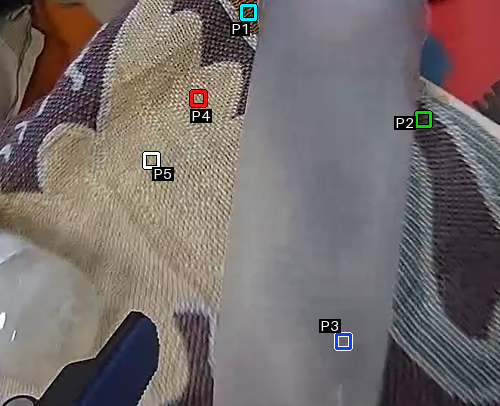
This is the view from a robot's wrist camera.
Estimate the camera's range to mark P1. 28.0 centimeters
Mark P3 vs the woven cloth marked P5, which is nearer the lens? mark P3
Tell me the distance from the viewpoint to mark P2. 21.5 centimeters
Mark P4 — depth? 27.5 centimeters
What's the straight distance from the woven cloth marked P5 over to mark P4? 5.1 centimeters
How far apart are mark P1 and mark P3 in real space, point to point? 22.1 centimeters
